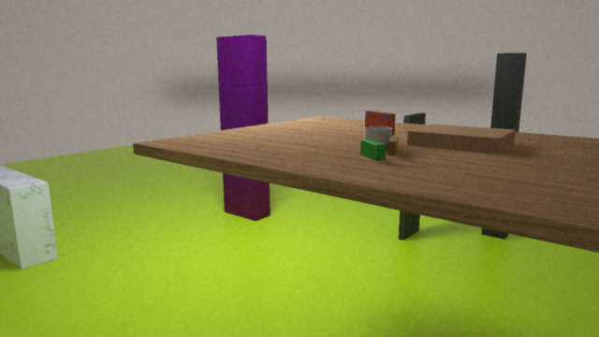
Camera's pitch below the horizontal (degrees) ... 13
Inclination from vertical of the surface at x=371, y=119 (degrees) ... 0
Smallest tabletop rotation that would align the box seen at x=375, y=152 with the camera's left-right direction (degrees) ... 72
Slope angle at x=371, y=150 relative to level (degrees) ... 90
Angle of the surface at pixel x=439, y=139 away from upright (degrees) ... 0
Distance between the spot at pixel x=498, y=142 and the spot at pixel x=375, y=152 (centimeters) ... 28.9
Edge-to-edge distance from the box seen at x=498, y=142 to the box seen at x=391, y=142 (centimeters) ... 6.8
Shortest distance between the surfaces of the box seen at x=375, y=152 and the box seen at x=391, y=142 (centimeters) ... 3.0
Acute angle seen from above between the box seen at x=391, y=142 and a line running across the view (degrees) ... 74
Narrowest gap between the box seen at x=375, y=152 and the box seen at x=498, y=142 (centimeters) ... 16.0
